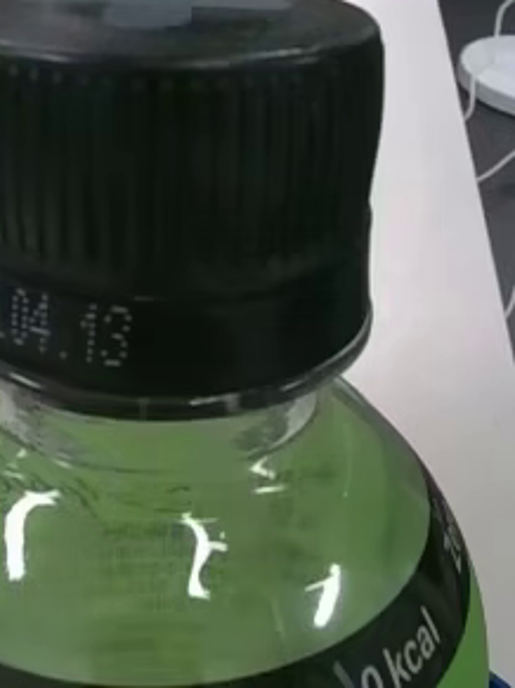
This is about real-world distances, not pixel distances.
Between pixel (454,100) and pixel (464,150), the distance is 7.3 centimeters.
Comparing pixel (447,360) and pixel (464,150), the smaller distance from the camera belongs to pixel (447,360).
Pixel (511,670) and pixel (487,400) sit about 13.1 centimeters from each other.
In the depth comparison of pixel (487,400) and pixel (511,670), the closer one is pixel (511,670).
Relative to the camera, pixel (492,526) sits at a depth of 35.7 centimeters.
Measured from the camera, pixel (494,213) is 201.5 centimeters away.
